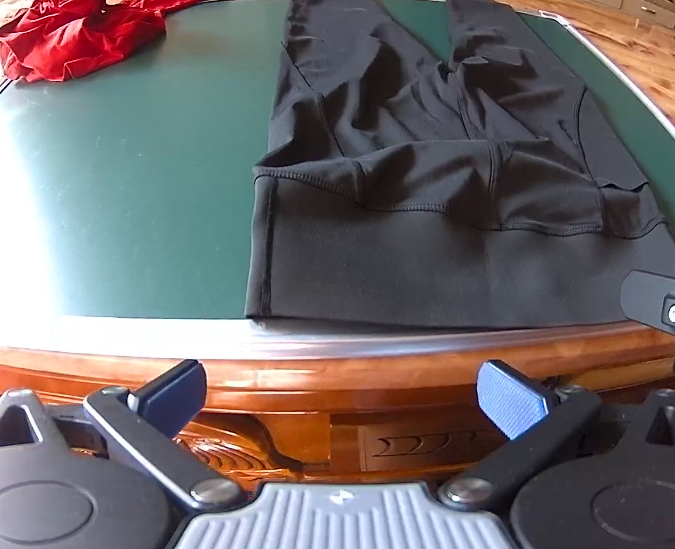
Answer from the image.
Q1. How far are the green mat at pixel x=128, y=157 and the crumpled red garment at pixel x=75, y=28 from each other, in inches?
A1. The distance is about 9.9 inches.

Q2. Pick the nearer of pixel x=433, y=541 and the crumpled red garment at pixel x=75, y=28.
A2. Should be pixel x=433, y=541.

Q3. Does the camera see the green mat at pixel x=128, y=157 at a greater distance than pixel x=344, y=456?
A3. No.

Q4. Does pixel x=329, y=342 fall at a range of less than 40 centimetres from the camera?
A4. Yes.

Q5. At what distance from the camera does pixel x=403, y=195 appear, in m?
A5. Roughly 0.259 metres from the viewpoint.

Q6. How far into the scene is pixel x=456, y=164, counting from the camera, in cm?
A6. That's 26.4 centimetres.

